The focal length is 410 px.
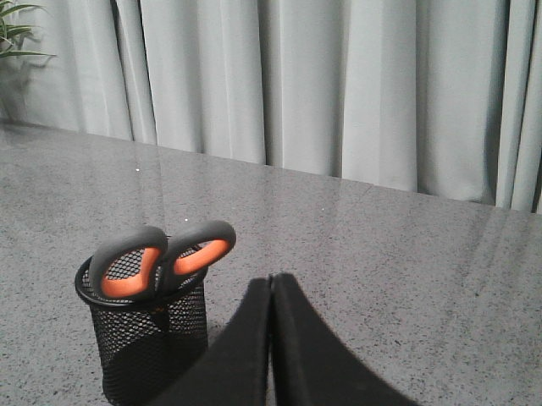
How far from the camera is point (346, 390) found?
0.063 metres

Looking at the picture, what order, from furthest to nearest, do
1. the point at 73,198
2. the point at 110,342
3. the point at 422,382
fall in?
1. the point at 73,198
2. the point at 422,382
3. the point at 110,342

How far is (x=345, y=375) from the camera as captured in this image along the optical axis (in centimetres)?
6.8

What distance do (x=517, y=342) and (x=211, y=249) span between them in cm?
28.7

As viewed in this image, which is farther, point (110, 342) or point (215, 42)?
point (215, 42)

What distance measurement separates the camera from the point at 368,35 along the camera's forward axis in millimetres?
641

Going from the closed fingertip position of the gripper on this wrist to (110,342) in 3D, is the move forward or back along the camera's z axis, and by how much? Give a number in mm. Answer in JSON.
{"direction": "forward", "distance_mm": 165}

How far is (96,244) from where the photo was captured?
20.16 inches

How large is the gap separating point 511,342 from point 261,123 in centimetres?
55.8

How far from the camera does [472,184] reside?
0.684 metres

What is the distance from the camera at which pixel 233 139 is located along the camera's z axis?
2.688 feet

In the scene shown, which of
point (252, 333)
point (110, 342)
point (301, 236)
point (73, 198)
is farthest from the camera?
point (73, 198)

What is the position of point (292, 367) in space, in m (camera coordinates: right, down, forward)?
(0.003, 0.030, 0.071)

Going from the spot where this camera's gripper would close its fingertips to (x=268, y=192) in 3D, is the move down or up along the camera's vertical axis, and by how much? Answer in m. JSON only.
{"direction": "up", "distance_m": 0.035}

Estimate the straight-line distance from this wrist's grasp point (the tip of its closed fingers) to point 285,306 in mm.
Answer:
25

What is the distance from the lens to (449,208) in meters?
0.622

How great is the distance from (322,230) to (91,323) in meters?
0.297

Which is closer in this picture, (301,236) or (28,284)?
(28,284)

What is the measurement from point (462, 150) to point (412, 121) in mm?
92

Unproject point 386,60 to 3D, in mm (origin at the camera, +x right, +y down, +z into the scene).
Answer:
(171, -204, 635)

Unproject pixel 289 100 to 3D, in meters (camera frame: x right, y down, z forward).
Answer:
(0.027, -0.168, 0.739)

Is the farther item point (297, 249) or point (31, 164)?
point (31, 164)

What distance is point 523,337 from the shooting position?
367mm

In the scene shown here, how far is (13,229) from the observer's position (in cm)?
54.5

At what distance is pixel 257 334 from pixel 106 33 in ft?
3.037

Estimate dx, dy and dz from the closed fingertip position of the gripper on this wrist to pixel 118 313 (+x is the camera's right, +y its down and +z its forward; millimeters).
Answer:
(-100, 44, 149)
